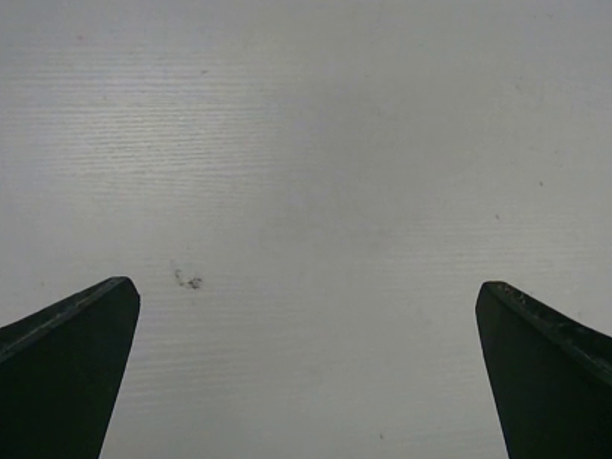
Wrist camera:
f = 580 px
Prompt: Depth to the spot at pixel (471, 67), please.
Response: about 15.1 inches

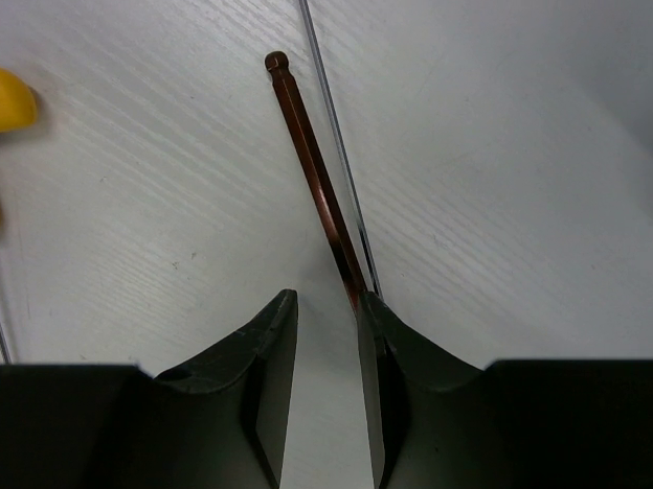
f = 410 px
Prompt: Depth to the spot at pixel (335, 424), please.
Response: about 7.0 inches

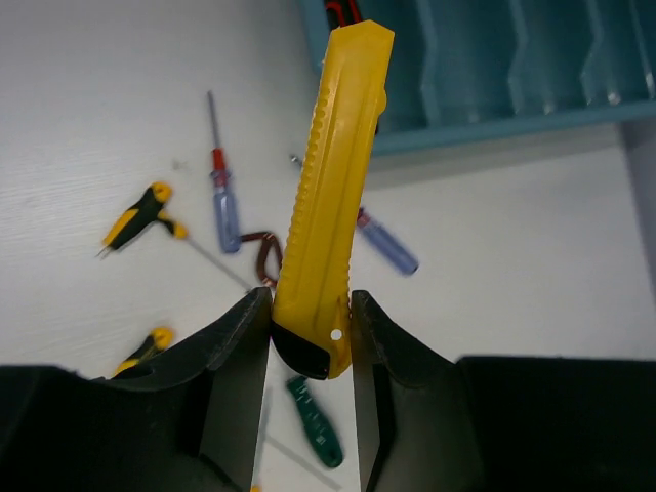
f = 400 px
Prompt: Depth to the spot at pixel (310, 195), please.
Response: about 5.5 inches

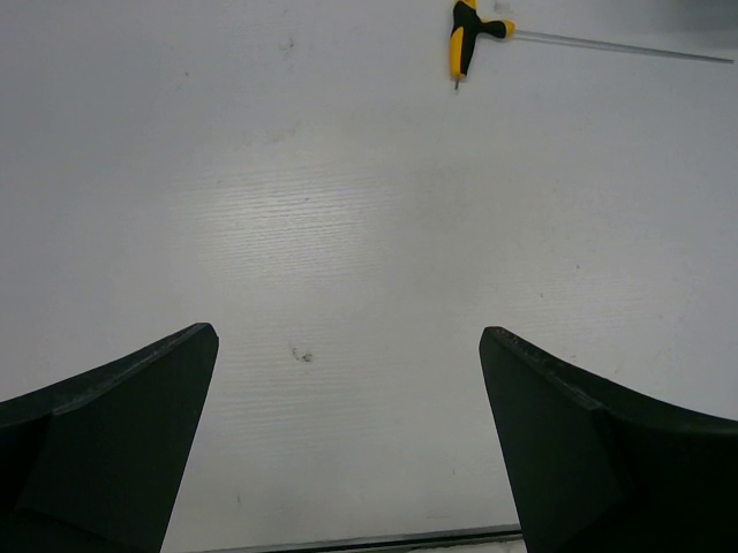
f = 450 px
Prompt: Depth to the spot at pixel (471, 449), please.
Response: about 13.5 inches

